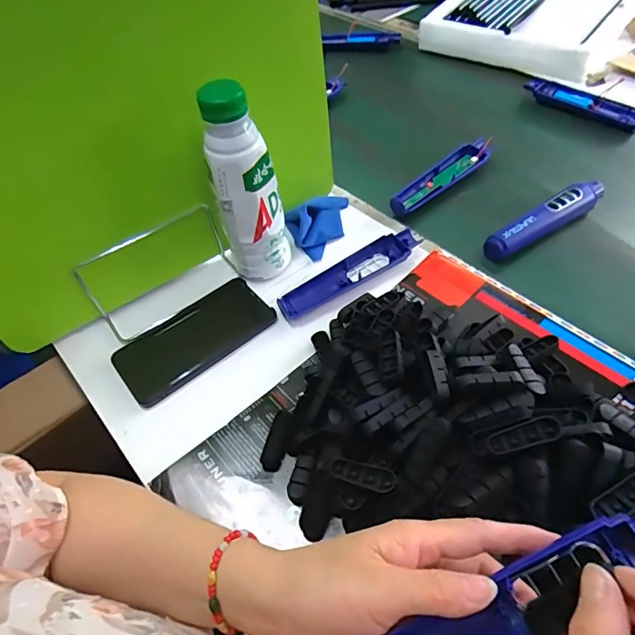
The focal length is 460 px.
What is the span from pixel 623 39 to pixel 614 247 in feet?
1.566

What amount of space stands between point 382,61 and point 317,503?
0.758 meters

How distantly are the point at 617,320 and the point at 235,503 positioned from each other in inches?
20.28

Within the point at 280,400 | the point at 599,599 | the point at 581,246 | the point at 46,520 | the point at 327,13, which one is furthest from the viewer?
the point at 327,13

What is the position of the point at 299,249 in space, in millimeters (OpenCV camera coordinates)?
(-22, -80, 545)

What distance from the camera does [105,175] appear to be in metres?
0.465

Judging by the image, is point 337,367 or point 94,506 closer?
point 94,506

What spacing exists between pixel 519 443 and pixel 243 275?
12.89 inches

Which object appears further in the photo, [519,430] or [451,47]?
[451,47]

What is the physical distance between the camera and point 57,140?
408 mm

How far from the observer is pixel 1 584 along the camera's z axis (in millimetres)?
219

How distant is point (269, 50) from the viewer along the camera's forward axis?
15.75 inches

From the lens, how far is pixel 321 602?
8.76 inches

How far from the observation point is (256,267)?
50.1cm

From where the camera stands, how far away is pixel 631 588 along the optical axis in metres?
0.190

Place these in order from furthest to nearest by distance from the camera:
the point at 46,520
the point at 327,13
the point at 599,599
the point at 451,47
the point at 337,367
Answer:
1. the point at 327,13
2. the point at 451,47
3. the point at 337,367
4. the point at 46,520
5. the point at 599,599

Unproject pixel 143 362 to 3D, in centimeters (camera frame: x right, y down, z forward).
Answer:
(-20.8, 5.4, 54.9)

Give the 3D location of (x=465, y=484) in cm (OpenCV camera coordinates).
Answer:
(10.2, 11.5, 31.9)

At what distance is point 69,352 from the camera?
18.76 inches

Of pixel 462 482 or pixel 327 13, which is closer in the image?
pixel 462 482

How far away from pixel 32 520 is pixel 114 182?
0.328m

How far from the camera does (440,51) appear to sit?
816mm

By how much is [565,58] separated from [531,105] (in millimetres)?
76
